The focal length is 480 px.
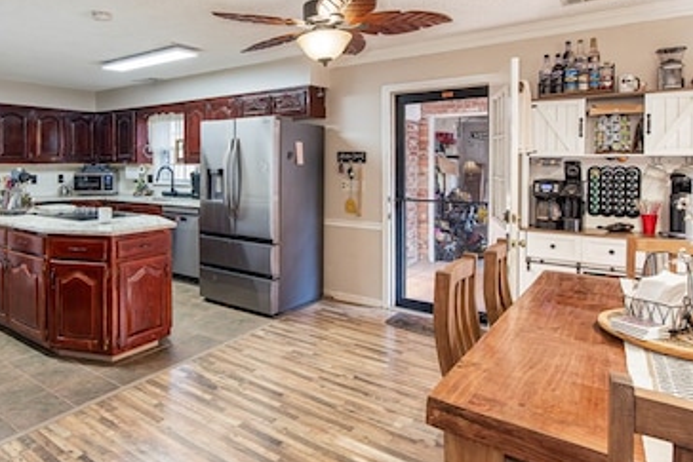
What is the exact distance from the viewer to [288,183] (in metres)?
4.34

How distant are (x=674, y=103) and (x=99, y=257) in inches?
154

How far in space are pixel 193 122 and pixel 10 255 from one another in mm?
2737

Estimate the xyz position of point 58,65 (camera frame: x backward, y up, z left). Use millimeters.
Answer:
(-4617, 1801, 3154)

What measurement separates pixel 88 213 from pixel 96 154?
3328mm

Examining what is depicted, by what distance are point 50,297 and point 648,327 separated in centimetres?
322

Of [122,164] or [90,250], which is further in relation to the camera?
[122,164]

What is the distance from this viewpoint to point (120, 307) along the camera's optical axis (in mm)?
3116

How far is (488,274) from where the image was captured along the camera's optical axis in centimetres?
223

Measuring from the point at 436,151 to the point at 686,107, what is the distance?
195 cm

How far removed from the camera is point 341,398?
2975mm

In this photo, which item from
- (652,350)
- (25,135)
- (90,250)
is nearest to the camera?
(652,350)

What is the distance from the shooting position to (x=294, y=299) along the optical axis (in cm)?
459

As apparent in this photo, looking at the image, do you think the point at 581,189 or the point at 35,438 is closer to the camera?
the point at 35,438

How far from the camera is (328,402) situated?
2919mm

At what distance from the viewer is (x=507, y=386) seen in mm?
1383

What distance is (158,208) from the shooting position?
553 centimetres

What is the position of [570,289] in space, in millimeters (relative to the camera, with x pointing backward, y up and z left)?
(-2509, -241, -975)

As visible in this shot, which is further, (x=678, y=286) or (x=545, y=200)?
(x=545, y=200)

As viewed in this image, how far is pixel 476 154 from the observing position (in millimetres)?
4899

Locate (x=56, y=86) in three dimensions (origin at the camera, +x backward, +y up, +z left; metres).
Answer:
(-5.86, 1.98, 4.01)

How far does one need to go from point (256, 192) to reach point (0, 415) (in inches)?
98.8

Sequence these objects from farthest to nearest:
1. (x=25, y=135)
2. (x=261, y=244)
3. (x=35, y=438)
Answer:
(x=25, y=135) → (x=261, y=244) → (x=35, y=438)
